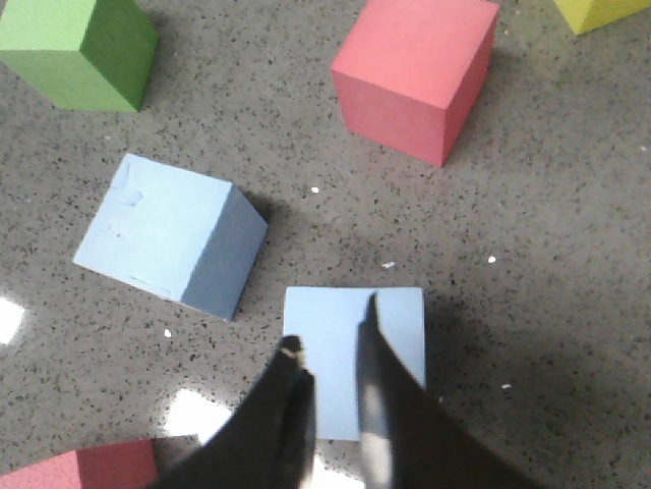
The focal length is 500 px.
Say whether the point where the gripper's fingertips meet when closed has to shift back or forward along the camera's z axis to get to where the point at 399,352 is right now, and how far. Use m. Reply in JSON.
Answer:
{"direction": "forward", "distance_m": 0.079}

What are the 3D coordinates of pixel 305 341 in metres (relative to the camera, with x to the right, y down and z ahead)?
(-0.007, 0.044, 0.204)

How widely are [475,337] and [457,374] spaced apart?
0.80 inches

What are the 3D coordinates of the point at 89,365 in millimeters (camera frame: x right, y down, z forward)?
(-130, 74, 282)

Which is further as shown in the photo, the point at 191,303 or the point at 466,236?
the point at 466,236

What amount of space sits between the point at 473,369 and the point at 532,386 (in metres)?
0.027

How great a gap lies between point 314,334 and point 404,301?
0.039 meters

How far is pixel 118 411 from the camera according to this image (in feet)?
0.890

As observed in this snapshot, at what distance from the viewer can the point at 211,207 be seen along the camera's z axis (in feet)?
0.763

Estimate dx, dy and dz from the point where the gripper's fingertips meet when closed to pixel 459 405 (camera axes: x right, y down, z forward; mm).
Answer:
(63, 51, 125)

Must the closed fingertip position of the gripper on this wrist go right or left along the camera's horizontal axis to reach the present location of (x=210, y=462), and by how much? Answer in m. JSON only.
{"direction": "left", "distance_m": 0.018}

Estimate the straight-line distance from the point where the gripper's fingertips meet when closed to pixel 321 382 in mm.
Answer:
86

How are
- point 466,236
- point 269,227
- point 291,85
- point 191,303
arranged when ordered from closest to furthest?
1. point 191,303
2. point 466,236
3. point 269,227
4. point 291,85

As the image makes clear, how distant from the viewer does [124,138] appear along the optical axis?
32.5 centimetres

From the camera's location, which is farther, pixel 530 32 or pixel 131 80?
pixel 131 80

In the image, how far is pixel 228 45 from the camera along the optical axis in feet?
1.095

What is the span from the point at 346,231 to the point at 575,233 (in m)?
0.118

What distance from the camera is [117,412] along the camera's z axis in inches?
10.67

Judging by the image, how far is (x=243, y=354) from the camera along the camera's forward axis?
269 mm

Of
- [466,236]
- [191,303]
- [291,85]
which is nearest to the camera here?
[191,303]

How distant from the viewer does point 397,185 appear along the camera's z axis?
0.927 ft

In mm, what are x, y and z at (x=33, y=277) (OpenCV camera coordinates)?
(-175, 27, 305)

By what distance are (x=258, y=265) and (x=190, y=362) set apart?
0.063 meters

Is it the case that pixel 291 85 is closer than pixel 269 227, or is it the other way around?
pixel 269 227

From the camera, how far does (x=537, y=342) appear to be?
9.63 inches

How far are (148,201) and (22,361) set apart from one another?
13.5cm

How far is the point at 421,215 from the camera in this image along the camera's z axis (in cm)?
27.5
